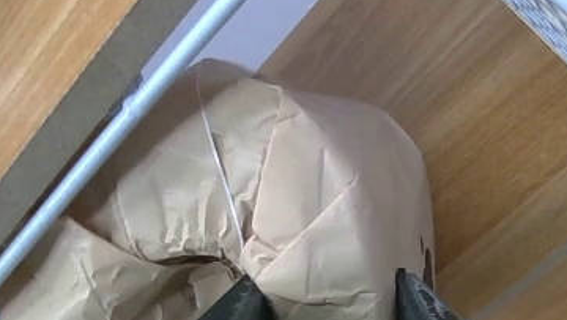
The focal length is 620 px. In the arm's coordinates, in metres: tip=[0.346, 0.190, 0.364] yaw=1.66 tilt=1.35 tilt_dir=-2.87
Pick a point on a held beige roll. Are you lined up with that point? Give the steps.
Held beige roll: pixel (326, 189)
Going straight down, the gripper lands at: (332, 288)
Gap right in the picture: about 0.021 m
Gap up in the picture: about 0.009 m
Picture right, in the arm's axes = (cos(yaw), sin(yaw)) = (cos(1.66), sin(1.66)) = (-0.089, 0.996)
Picture up, in the arm's axes = (-sin(yaw), cos(yaw)) = (-0.996, -0.089)
Move = gap right * picture right + gap up * picture up = 0.021 * (-0.089, 0.996) + 0.009 * (-0.996, -0.089) = (-0.011, 0.020) m
New position = tip + move = (0.346, 0.190) + (-0.011, 0.020) = (0.335, 0.210) m
Distance to move = sqrt((-0.011)^2 + 0.020^2) = 0.023 m
Lined up (within 0.02 m)? 0.023 >= 0.02, so no
